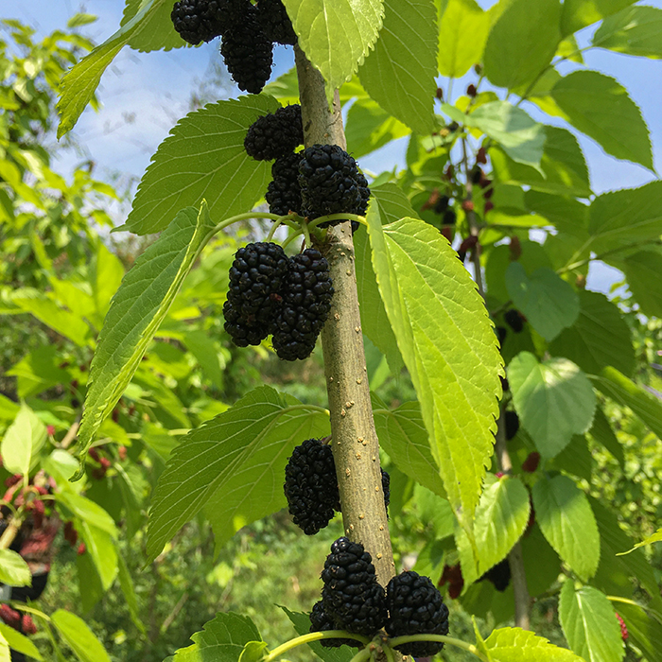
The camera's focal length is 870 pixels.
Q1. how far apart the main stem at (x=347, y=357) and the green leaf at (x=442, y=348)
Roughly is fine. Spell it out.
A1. Four centimetres

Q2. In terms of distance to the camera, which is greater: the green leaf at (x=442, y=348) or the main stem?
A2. The main stem

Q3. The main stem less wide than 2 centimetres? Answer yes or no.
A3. Yes

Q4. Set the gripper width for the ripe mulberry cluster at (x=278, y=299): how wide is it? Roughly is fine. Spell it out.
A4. Three centimetres

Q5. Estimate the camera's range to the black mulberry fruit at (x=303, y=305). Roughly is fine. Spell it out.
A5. Twenty-two centimetres

